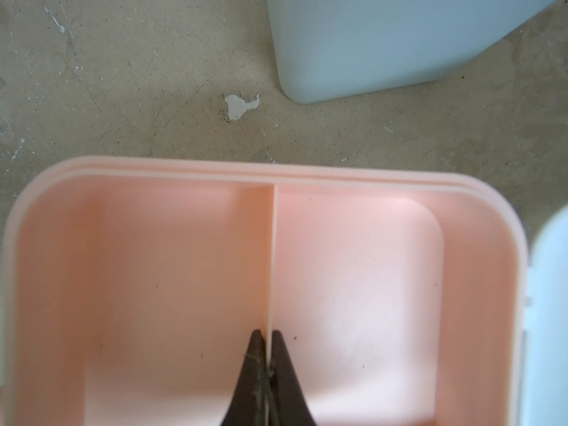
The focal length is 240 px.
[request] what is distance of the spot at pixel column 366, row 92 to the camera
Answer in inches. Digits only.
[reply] 8.3
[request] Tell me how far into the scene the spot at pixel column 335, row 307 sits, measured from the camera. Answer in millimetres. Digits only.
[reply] 114
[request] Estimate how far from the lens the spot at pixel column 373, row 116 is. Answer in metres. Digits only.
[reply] 0.211
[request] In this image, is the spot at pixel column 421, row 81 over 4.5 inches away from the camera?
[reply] yes
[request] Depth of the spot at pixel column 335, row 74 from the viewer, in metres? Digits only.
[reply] 0.157
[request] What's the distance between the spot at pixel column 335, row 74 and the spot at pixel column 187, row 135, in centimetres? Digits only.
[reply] 12.6
